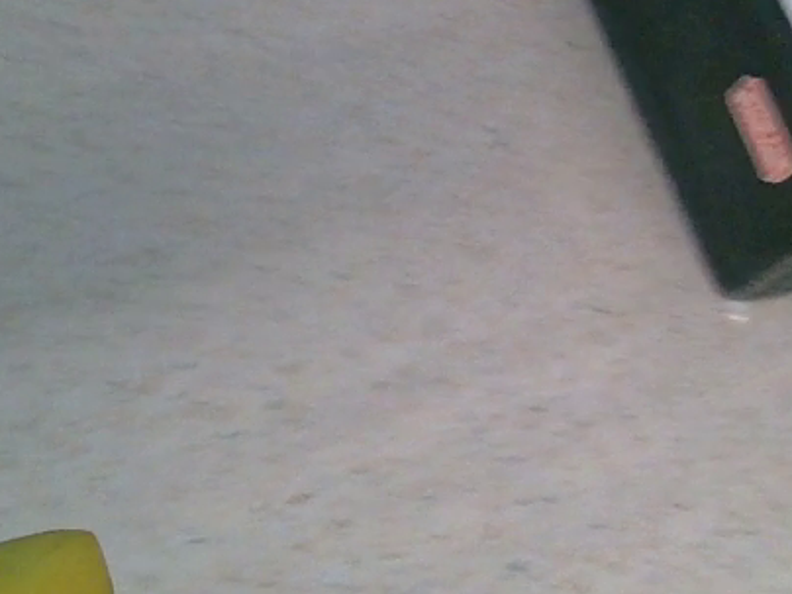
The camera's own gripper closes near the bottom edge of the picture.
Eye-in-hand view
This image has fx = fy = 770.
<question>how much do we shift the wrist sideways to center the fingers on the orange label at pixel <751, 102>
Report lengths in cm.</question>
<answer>right 11.8cm</answer>
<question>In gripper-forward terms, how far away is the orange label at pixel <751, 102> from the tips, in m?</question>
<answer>0.277m</answer>
